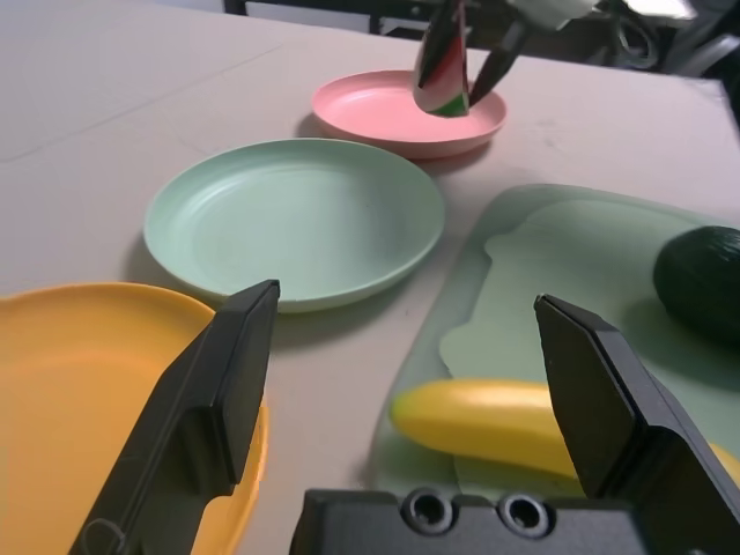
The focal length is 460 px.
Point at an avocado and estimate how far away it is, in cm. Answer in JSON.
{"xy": [697, 265], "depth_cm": 24.3}
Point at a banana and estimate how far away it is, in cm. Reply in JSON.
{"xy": [500, 421], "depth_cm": 18.9}
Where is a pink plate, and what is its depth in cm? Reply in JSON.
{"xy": [368, 109], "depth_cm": 52.3}
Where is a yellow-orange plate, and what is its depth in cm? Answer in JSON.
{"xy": [86, 349], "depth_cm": 24.7}
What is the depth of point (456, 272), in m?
0.312
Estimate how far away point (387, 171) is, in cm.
38.1
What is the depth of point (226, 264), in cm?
30.6
